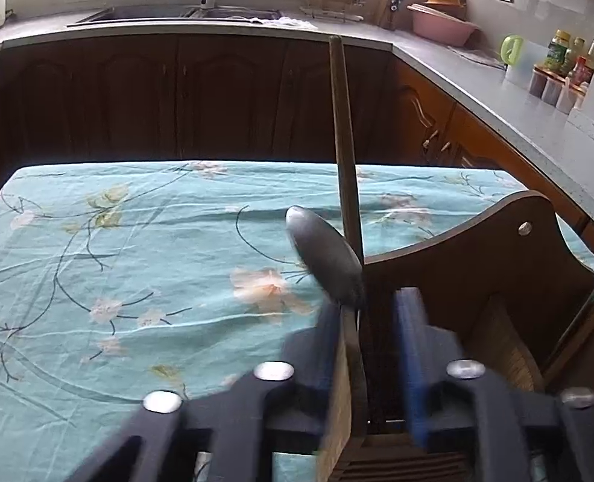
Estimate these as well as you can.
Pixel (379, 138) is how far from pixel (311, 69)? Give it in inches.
13.1 inches
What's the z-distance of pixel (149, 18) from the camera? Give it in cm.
116.7 centimetres
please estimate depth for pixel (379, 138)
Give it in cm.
122.0 centimetres
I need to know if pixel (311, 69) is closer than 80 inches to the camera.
yep
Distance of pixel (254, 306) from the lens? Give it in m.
0.295 metres
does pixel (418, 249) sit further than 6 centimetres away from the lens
yep
